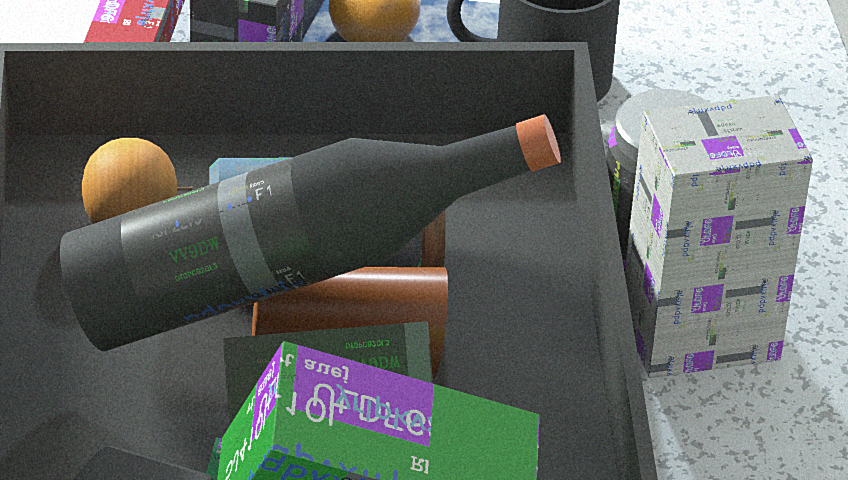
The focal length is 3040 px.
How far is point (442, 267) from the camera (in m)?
1.939
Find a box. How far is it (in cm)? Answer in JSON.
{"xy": [715, 234], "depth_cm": 184.9}
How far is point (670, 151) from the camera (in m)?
1.826
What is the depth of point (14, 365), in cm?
189.8
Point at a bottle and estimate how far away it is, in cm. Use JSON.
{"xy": [278, 228], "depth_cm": 179.1}
